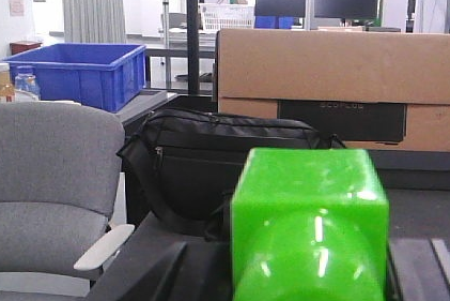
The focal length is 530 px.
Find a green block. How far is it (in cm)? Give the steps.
Pixel: (308, 234)
Endpoints: (232, 276), (385, 278)
Size in pixels = sqrt((385 - 232)^2 + (278 - 276)^2) = 153 px
True size: about 2.5 cm
Distance from the camera = focal length * true size / size in pixels = 530 * 2.5 / 153 = 8.7 cm
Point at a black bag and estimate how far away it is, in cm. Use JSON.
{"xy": [210, 174], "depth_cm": 81.0}
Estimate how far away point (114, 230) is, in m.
1.13
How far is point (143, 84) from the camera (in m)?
1.87
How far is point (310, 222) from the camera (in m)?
0.09
